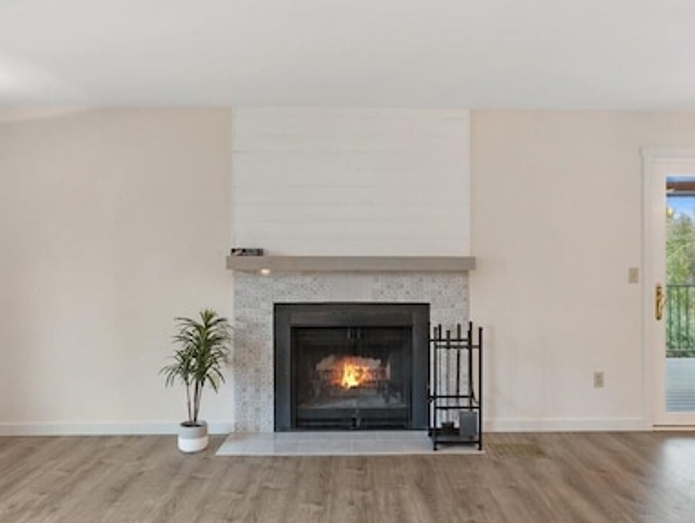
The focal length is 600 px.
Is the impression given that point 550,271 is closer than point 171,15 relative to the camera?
No

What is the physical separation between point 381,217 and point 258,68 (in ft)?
4.91

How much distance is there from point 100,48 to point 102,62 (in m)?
0.26

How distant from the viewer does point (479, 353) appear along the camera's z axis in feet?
14.0

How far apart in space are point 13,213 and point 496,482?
391 cm

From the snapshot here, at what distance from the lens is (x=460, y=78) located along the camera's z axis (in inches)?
148

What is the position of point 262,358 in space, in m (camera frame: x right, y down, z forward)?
(-0.64, 0.74, 4.60)

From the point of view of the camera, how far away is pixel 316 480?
143 inches

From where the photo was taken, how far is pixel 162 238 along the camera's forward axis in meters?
4.62

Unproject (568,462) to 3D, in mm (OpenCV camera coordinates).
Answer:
(1441, 1300, 3846)

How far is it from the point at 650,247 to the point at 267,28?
3.33 m

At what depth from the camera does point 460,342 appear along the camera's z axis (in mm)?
4472

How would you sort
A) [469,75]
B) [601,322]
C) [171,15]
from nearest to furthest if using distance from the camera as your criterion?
[171,15], [469,75], [601,322]

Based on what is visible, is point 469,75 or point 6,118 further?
point 6,118

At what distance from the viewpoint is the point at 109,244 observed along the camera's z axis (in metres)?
4.62

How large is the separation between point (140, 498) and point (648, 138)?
4288mm

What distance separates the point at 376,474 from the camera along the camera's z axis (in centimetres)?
371

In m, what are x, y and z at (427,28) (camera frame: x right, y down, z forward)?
(0.39, -1.14, 2.92)

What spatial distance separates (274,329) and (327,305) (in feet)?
1.44

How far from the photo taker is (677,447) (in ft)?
13.5

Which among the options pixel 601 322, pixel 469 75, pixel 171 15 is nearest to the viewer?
pixel 171 15

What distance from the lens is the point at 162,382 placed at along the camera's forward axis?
15.1 feet

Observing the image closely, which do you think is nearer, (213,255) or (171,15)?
(171,15)
